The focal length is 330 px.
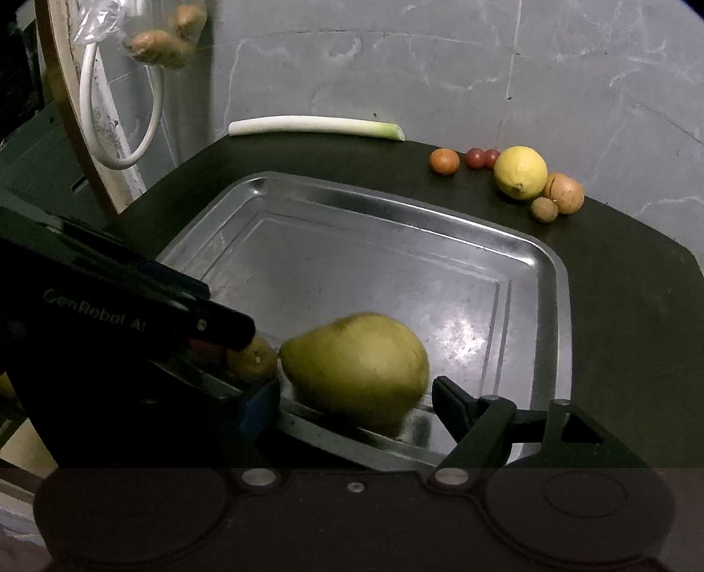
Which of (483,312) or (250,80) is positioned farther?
(250,80)

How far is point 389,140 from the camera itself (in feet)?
1.183

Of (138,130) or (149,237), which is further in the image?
(138,130)

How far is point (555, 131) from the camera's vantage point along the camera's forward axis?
0.900ft

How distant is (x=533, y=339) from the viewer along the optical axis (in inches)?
7.59

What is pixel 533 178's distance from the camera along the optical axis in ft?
0.819

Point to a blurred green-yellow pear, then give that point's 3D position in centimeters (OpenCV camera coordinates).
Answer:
[356,360], at (0.0, 2.0, 11.9)

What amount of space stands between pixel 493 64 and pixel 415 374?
32.9 centimetres

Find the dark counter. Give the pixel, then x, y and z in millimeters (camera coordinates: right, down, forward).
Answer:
(637,308), at (242, 2, 206)

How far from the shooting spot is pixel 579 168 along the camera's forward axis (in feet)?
0.951

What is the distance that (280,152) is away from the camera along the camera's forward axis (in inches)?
13.73

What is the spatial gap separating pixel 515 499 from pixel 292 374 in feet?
0.367

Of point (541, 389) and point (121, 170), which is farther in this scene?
point (121, 170)

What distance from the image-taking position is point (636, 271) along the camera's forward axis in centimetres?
23.1

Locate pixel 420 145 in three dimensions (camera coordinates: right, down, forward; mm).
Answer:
(76, -190, 352)

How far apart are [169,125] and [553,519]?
709 millimetres

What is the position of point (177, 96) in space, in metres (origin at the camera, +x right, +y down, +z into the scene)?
(-0.313, -0.368, 0.429)

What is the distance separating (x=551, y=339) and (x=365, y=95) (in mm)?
337

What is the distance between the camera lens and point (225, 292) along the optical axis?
0.728 feet
